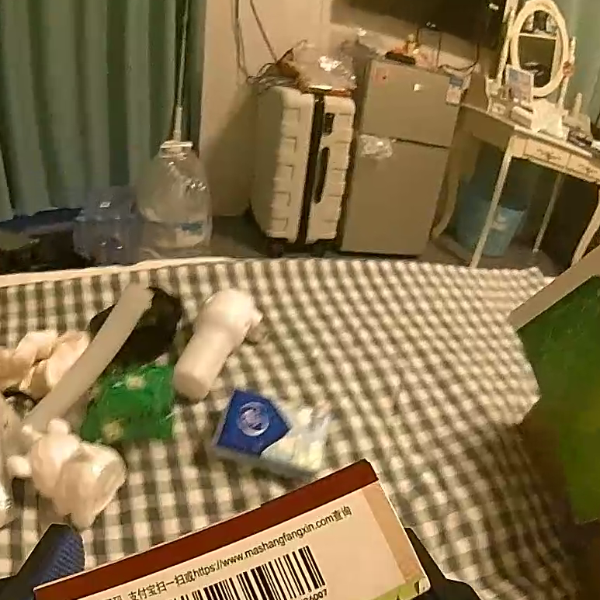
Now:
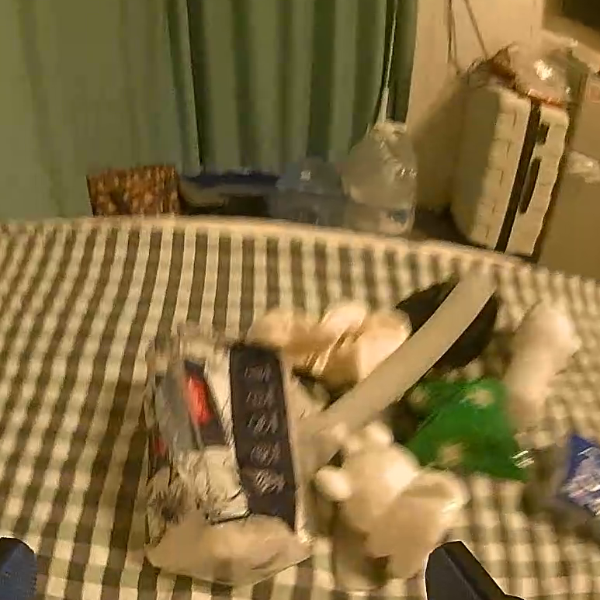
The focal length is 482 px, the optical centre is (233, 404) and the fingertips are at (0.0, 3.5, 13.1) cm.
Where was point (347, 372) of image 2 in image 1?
[42, 385]
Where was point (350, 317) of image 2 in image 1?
[39, 343]
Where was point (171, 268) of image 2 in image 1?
out of view
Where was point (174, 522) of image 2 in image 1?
out of view
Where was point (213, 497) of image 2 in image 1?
out of view
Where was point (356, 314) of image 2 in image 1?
[45, 340]
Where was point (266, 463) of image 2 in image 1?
out of view
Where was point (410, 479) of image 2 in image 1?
[69, 454]
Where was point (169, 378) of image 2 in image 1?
out of view
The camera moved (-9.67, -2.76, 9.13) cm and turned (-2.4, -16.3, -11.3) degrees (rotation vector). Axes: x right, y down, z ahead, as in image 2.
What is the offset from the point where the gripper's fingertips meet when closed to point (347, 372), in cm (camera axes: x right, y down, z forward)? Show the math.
In image 1: (42, 385)
Lens distortion: too large to triangulate
Depth ≈ 25.9 cm
Right of the camera = (x - centre x) * depth / focal length = (347 - 233) * 25.9 / 482 = 6.1 cm
Down from the camera = (y - centre y) * depth / focal length = (372 - 404) * 25.9 / 482 = -1.7 cm
Offset = (right, down, depth) - fingertips = (6.1, -1.7, 25.9) - (0.0, 3.5, 13.1) = (6.1, -5.2, 12.8) cm
If I closed now, would that point be between the fingertips? no
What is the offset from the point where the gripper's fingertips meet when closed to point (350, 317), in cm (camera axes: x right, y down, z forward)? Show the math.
In image 1: (39, 343)
Lens distortion: too large to triangulate
Depth ≈ 25.2 cm
Right of the camera ≈ 6.3 cm
Down from the camera ≈ -4.7 cm
Offset = (right, down, depth) - fingertips = (6.3, -4.7, 25.2) - (0.0, 3.5, 13.1) = (6.3, -8.2, 12.1) cm
If I closed now, would that point be between the fingertips? no
